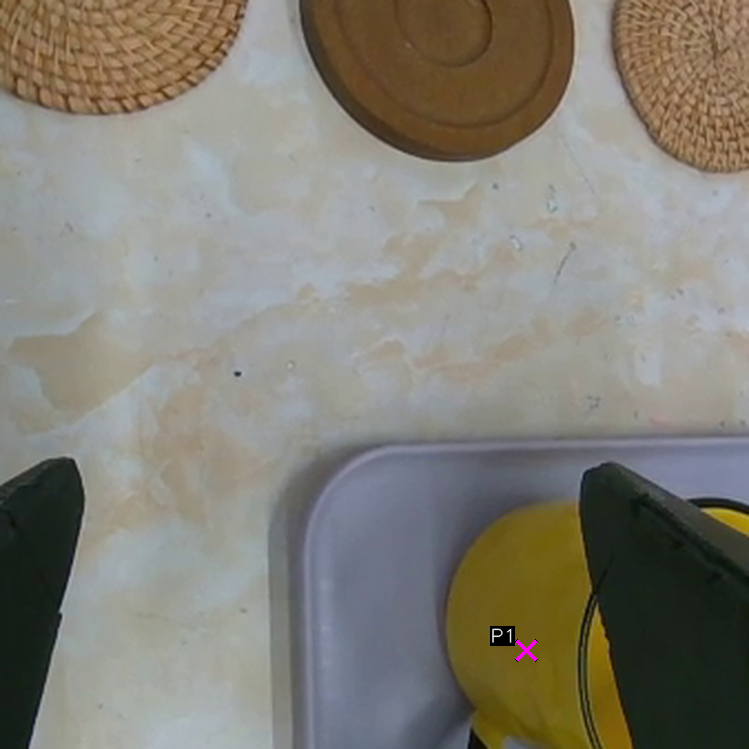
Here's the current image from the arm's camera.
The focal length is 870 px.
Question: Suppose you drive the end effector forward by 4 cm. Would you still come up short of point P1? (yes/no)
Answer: no

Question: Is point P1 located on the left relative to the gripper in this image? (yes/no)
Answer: no

